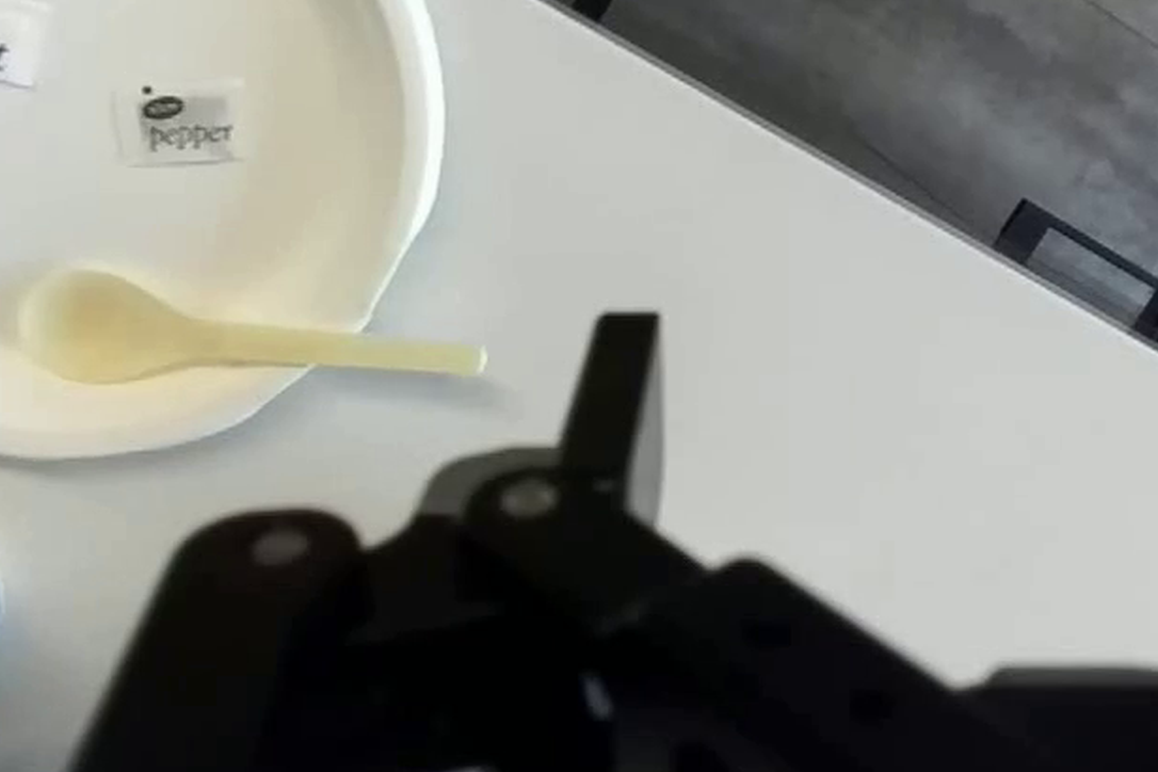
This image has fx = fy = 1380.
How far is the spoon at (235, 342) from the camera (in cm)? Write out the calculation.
Actual size ~ 15.2 cm
Opposite edges: (17, 319), (481, 370)
Apparent size = sqrt((481 - 17)**2 + (370 - 319)**2) = 467 px
Depth = focal length * actual size / apparent size = 1380 * 15.2 / 467 = 44.9 cm
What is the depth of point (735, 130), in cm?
48.4
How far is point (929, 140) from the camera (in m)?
1.432
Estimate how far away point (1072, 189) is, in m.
1.487
